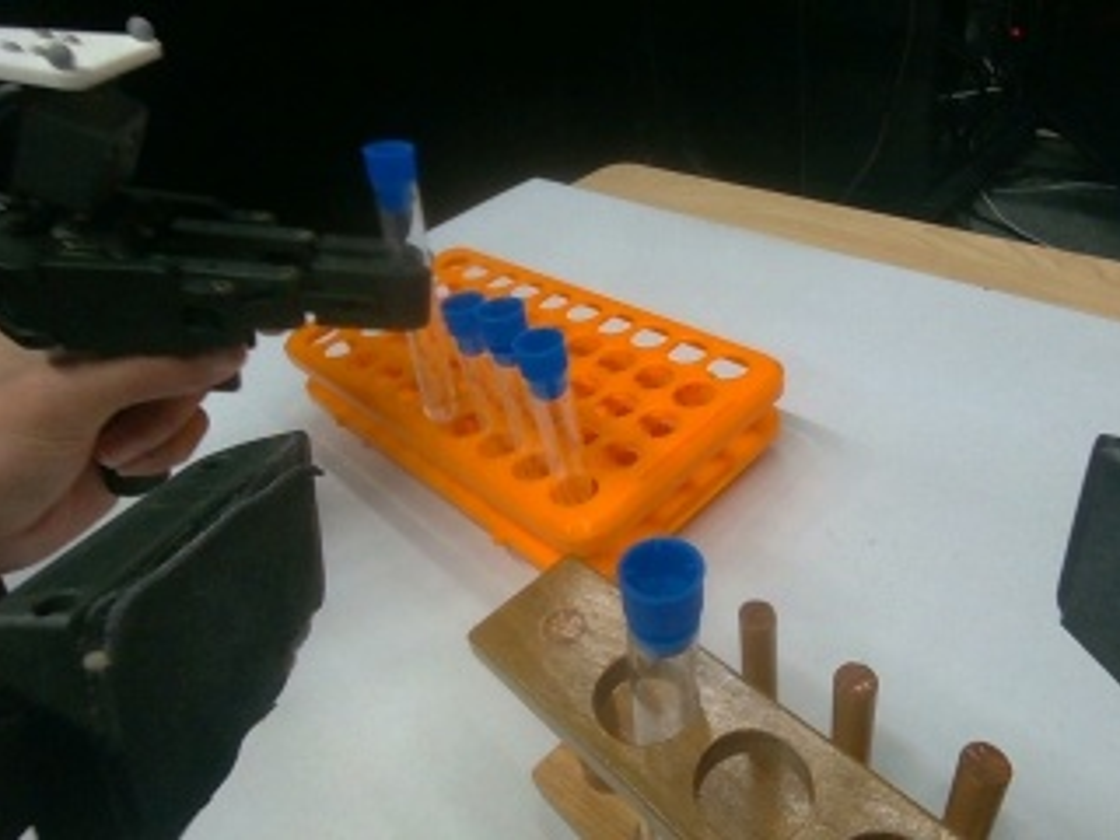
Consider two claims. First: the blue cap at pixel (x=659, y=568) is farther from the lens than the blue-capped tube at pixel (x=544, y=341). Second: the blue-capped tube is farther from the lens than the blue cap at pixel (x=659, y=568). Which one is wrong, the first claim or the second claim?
the first claim

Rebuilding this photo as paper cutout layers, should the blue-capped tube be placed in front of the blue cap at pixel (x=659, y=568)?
no

